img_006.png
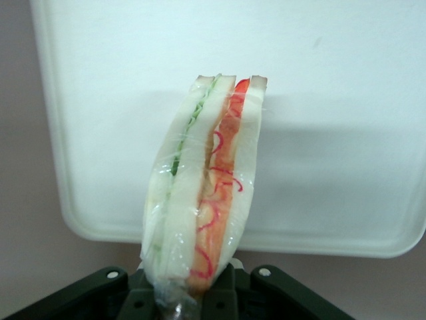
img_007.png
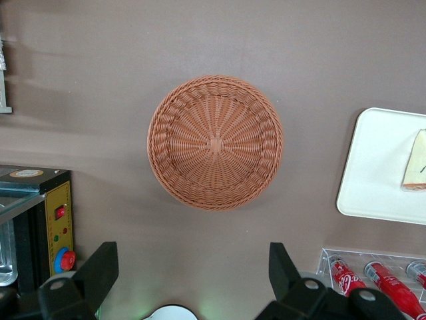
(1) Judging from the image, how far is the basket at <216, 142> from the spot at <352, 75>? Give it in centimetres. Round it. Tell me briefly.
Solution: 34 cm or so.
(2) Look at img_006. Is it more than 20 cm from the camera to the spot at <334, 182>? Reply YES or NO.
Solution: YES.
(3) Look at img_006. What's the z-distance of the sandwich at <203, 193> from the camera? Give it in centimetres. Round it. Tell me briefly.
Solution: Depth: 11 cm.
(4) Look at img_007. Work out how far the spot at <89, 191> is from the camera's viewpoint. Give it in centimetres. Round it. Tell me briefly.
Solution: Depth: 64 cm.
